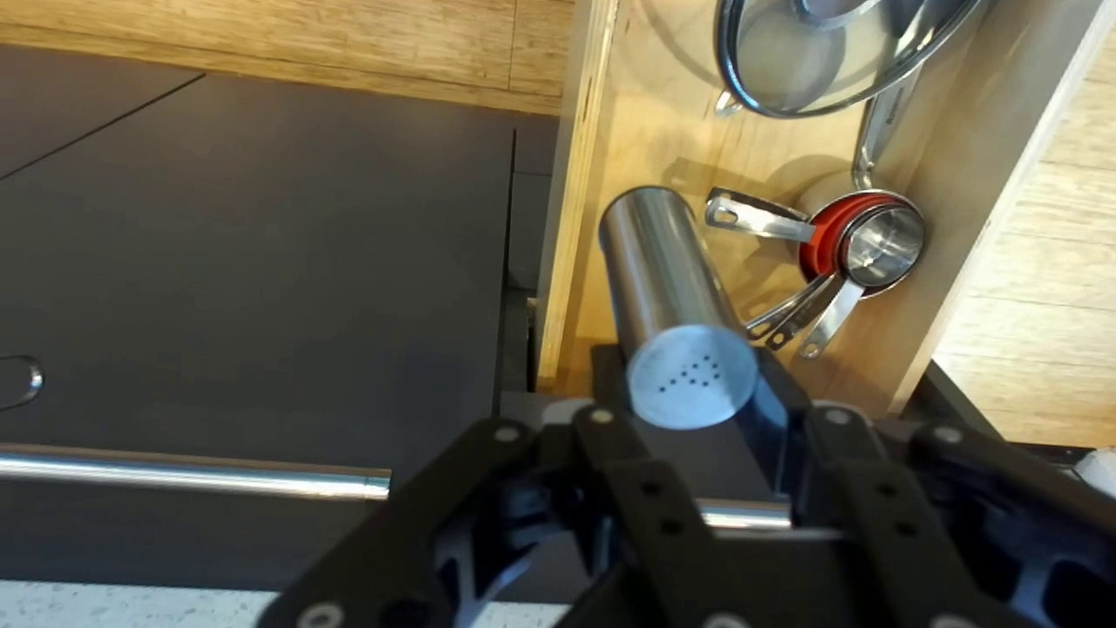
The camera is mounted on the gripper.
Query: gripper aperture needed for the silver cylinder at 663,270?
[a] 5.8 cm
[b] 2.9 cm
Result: b
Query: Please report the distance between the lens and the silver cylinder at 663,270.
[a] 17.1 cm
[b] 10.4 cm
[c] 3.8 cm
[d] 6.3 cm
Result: a
